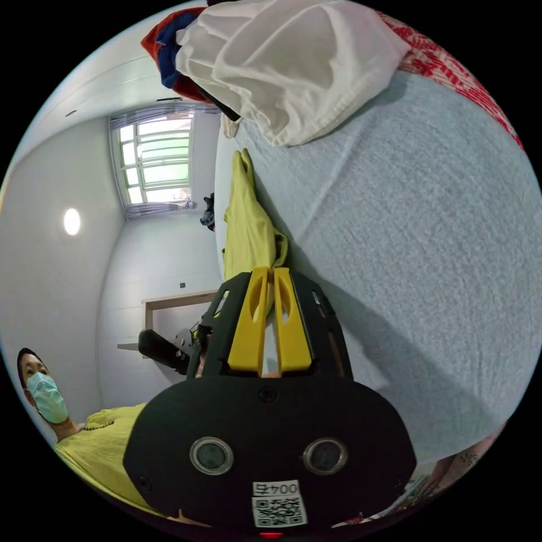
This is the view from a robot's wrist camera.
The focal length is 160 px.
the surface at [187, 239] camera depth: 4.22 m.
point-to-point distance the surface at [149, 171]–the surface at [174, 280]: 3.46 m.
the surface at [134, 289] depth: 3.08 m.
the surface at [182, 310] z-depth: 3.43 m.
the surface at [149, 171] distance to camera: 3.30 m.
distance from camera to the surface at [328, 264]: 0.19 m.
lens-to-surface at [140, 232] distance: 3.87 m.
